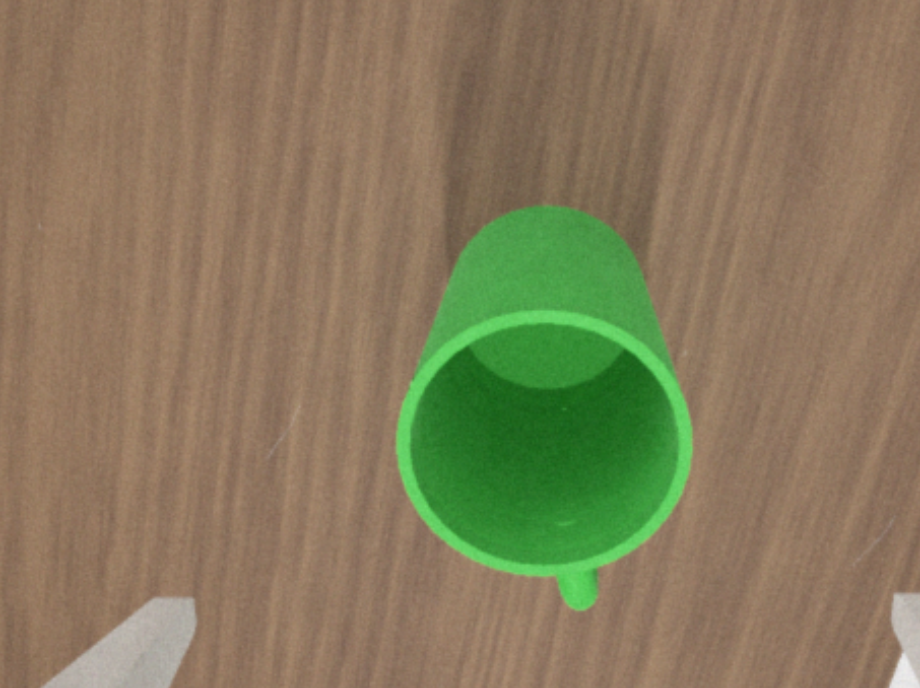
how far sideways is pixel (756, 329) from the tool tip
(Unit: centimetres) Answer: 7.6 right
Tell me if the tool tip is pointed at the mug at (545, 404) with no more than 4 centimetres of miss. (yes/no) Answer: no
Left or right of the claw is pixel (799, 1)? Answer: right
